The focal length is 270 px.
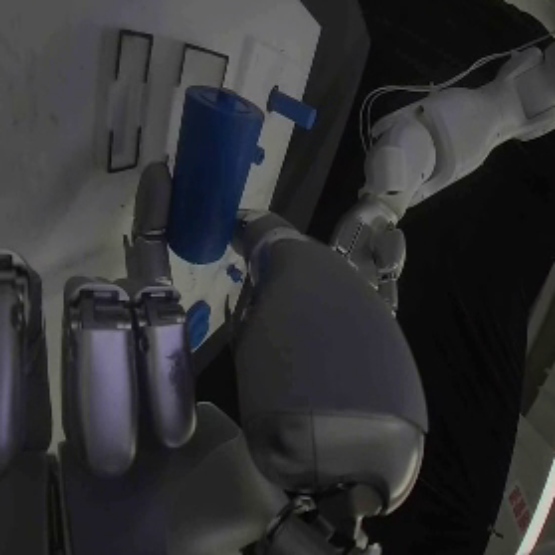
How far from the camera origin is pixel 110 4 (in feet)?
0.24

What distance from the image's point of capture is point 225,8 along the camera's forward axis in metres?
0.14

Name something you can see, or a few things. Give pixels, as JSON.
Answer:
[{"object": "blue cylinder", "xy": [211, 168]}]

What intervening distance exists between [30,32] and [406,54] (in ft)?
4.25

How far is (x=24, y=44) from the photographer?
0.05 metres

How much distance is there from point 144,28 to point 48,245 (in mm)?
102

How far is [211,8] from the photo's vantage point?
4.95 inches

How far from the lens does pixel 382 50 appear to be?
97.8 cm

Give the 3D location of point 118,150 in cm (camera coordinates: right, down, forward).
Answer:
(-7.4, -5.0, 10.6)

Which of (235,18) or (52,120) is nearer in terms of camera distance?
(52,120)

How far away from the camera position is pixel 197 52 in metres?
0.11

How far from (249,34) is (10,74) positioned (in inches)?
6.53

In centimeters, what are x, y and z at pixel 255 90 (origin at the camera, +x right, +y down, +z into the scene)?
(-1.2, -12.2, 19.8)

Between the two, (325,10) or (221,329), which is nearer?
(325,10)

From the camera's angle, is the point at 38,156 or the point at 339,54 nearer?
the point at 38,156

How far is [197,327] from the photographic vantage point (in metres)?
0.30

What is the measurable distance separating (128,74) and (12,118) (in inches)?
2.13

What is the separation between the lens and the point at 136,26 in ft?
0.30
